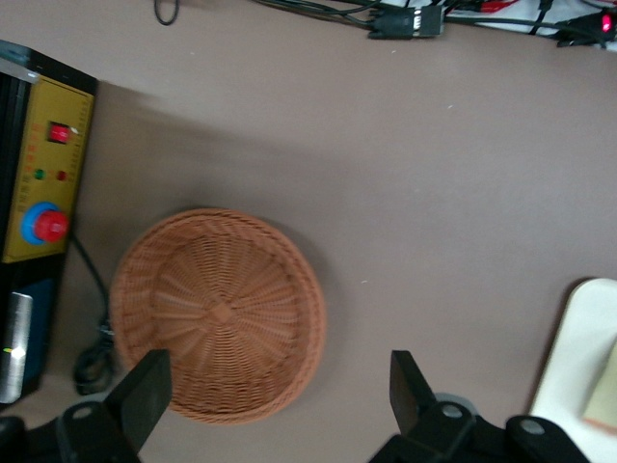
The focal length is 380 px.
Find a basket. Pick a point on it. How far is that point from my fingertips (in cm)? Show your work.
Where the fingertips would meet: at (283, 356), depth ≈ 16.3 cm
Basket: at (213, 288), depth ≈ 52.8 cm
Ahead = object depth − fingertip depth = 52.8 − 16.3 = 36.5 cm
Right of the fingertips ≈ -12.6 cm
Down from the fingertips ≈ 2.1 cm
Total distance = √(ahead² + right² + down²) = √(36.5² + (-12.6)² + 2.1²) = 38.7 cm
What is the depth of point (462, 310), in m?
0.51
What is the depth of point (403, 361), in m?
0.13
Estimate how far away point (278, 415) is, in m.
0.55
